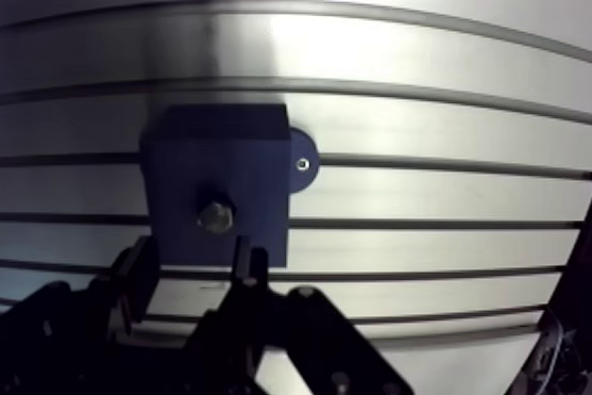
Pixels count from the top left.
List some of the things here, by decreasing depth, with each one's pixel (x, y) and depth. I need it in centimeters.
metal hex bolt: [217, 217], 20.1 cm
dark blue block: [193, 155], 19.4 cm

